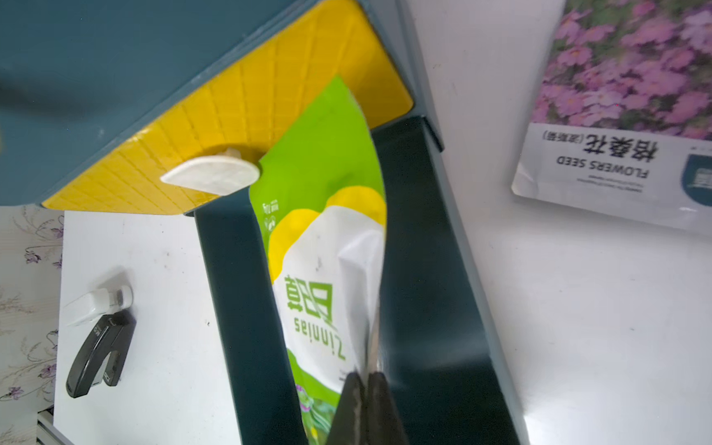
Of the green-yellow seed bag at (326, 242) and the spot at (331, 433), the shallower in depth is the spot at (331, 433).
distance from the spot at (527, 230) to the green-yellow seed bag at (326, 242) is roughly 13.8 centimeters
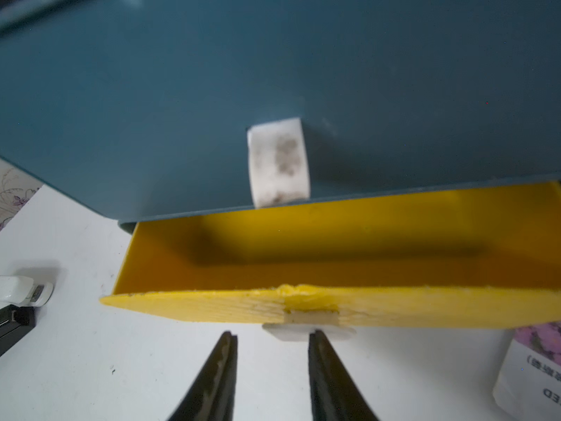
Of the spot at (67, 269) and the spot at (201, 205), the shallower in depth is the spot at (201, 205).
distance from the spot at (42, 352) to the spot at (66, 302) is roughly 5.0 centimeters
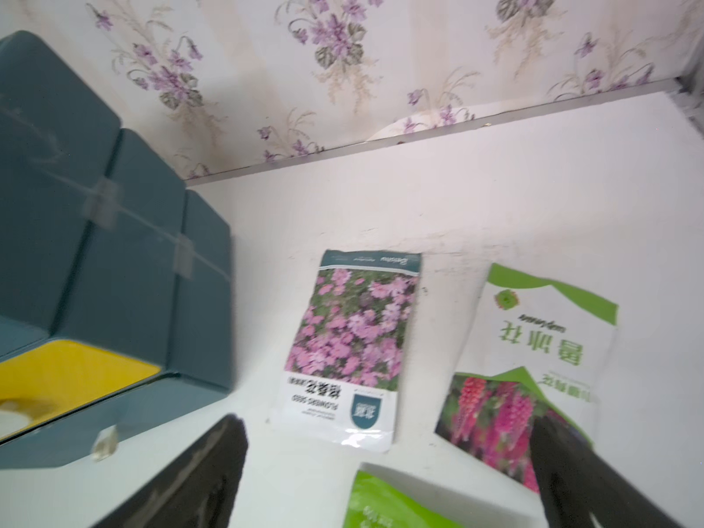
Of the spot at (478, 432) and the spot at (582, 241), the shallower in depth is the spot at (478, 432).
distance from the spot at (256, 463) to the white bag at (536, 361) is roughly 24.0 centimeters
